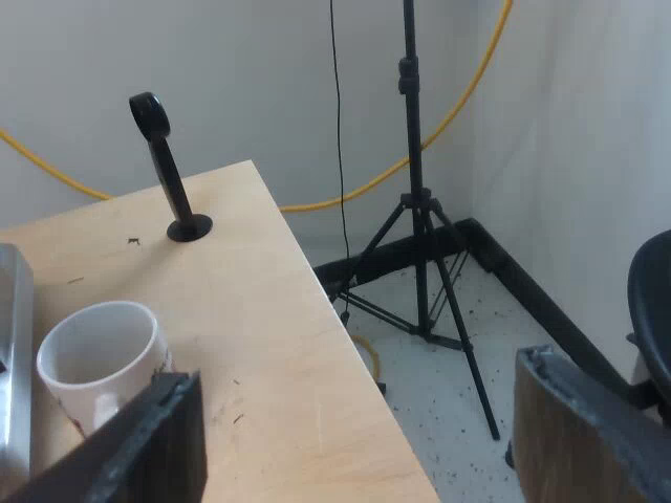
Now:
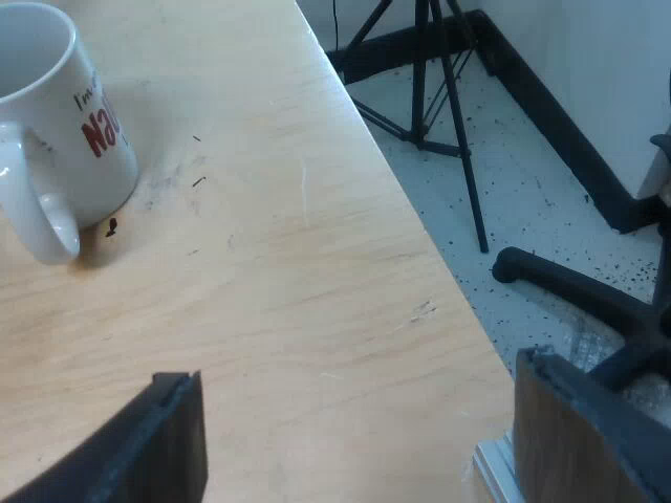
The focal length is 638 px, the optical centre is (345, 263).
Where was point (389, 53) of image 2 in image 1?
[395, 257]
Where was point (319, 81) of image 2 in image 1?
[329, 331]
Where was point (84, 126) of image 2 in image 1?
hidden
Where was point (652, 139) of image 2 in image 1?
[628, 338]
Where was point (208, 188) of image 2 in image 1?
[245, 423]
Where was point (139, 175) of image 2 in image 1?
hidden
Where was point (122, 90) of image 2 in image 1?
[179, 344]
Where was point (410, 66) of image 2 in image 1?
[413, 267]
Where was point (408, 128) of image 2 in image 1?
[415, 323]
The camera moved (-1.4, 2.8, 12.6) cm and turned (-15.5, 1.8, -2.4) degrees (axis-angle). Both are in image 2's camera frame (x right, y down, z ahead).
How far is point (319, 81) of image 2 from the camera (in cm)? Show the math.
Match in image 1: (329, 331)
Lens distortion: small
With the camera's turn undone = (329, 331) rotated by (15.5, -1.8, 2.4) degrees = (309, 156)
Parallax in y = 156 − 81 = 75 px
Pixels from centre = 156 − 263 = -107 px
Depth = (focal length × move down − pixels from centre × move ahead) / parallax = (638 × 2.8 − (-107) × 12.6) / 75 = (1786.4 − (-1348.2)) / 75 = 3134.6 / 75 = 41.8 cm
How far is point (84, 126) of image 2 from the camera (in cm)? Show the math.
Match in image 1: hidden, so can't triangulate
Estimated depth ≈ 32.5 cm
